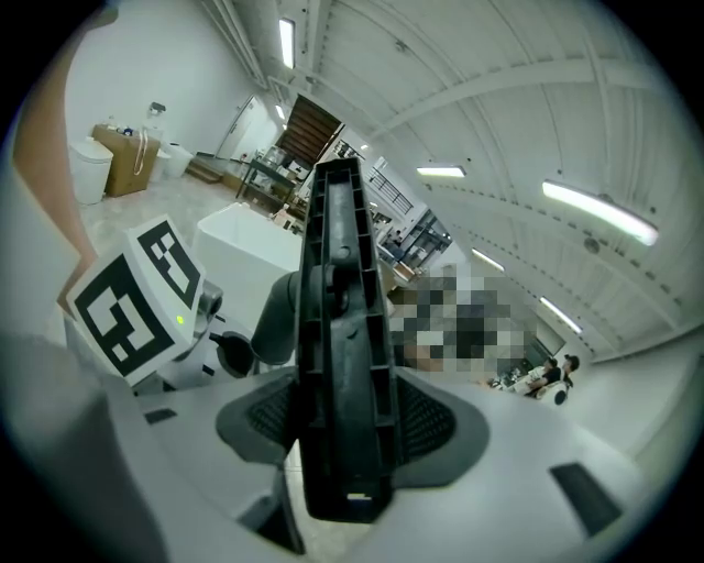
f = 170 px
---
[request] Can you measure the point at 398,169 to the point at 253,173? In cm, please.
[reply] 366 cm
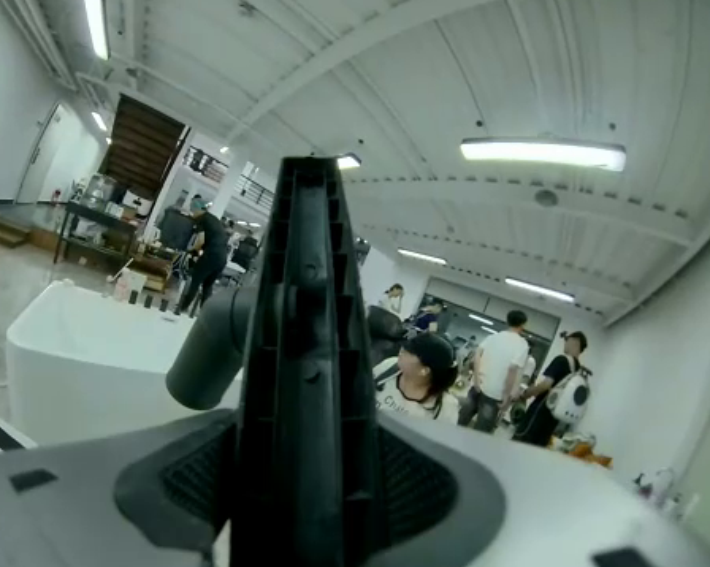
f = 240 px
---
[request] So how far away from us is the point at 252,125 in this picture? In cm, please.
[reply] 290 cm
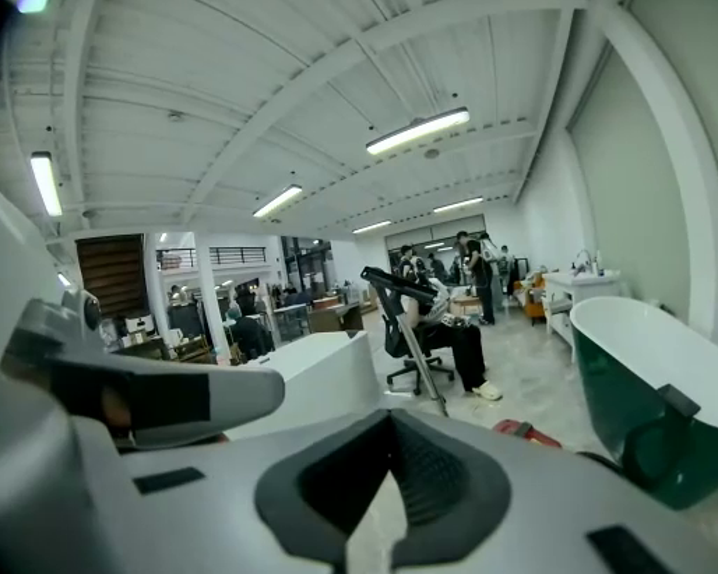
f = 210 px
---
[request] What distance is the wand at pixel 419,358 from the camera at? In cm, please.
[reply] 66 cm
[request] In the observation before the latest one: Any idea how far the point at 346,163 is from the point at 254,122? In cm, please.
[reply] 139 cm
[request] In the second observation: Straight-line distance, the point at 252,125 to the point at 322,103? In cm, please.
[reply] 136 cm
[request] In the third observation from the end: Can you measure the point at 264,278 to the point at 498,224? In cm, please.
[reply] 422 cm
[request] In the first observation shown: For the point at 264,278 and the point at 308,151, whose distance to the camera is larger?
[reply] The point at 308,151
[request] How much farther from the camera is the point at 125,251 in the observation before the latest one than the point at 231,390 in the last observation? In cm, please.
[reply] 243 cm
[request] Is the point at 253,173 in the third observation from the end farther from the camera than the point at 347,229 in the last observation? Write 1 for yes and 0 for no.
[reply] 0
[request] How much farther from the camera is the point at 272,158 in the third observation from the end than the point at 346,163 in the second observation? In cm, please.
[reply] 87 cm
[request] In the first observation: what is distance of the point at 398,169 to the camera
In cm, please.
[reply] 396 cm
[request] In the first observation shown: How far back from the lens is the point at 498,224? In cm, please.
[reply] 274 cm
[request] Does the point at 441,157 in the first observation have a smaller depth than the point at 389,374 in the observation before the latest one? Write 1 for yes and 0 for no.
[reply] 0
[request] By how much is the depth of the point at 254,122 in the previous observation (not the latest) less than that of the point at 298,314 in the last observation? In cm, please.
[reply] 249 cm
